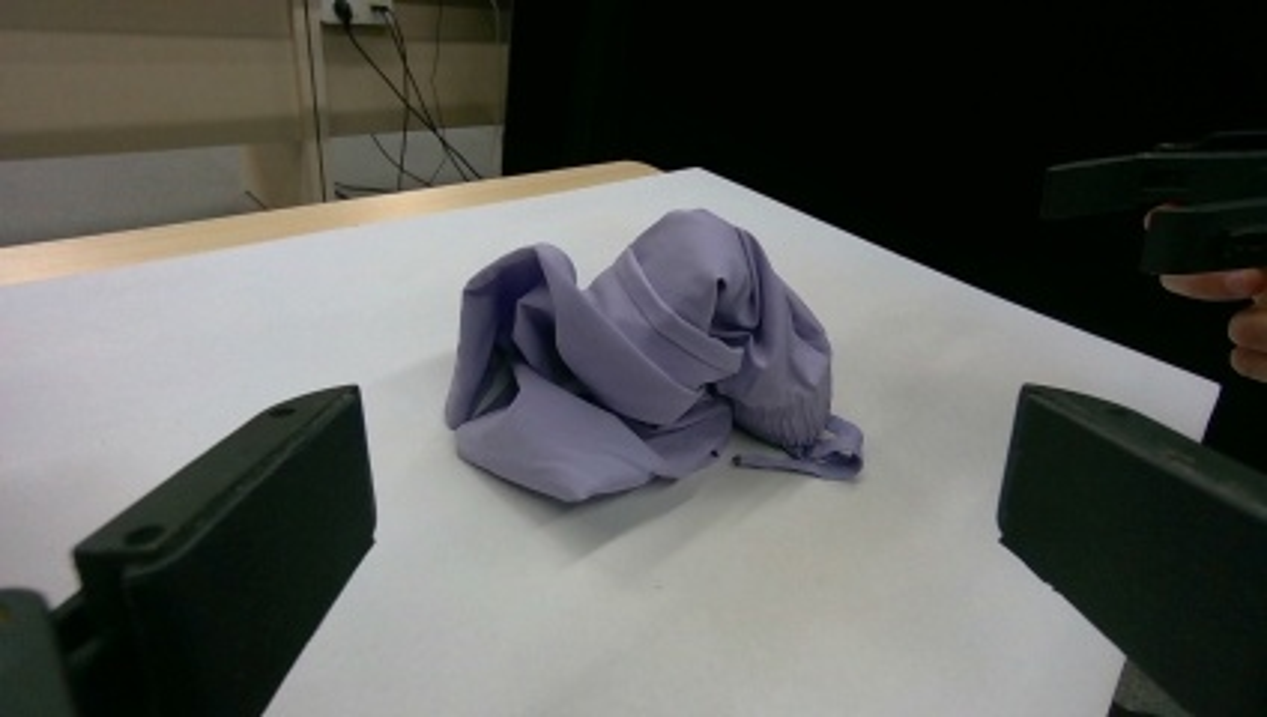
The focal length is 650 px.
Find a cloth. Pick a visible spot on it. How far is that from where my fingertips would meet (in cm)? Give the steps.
Where the fingertips would meet: pixel (688, 401), depth ≈ 11.4 cm
Cloth: pixel (658, 359), depth ≈ 27.0 cm
Forward = object depth - fingertip depth = 27.0 - 11.4 = 15.6 cm
Right of the fingertips ≈ 0.1 cm
Down from the fingertips ≈ -0.7 cm
Distance = √(forward² + right² + down²) = √(15.6² + 0.1² + (-0.7)²) = 15.6 cm
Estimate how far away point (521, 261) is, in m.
0.269
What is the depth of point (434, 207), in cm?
57.2
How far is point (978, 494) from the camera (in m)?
0.334
